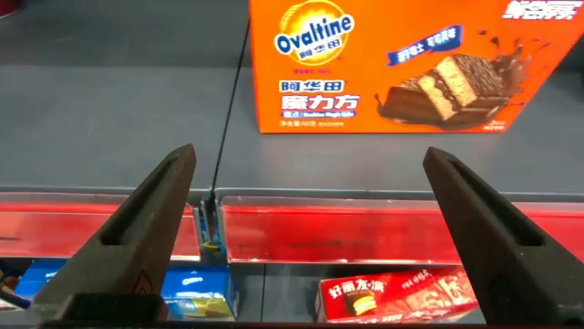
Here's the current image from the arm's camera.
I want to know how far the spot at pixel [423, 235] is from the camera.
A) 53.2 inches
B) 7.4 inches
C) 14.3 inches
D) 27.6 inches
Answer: B
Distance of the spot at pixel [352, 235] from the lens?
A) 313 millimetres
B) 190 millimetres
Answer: B
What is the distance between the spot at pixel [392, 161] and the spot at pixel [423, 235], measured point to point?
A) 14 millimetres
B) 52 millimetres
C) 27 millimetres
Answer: B
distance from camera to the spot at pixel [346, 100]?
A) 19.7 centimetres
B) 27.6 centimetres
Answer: A
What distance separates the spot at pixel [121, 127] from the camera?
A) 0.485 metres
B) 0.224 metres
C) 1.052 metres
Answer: B
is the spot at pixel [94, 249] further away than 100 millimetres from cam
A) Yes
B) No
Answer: B
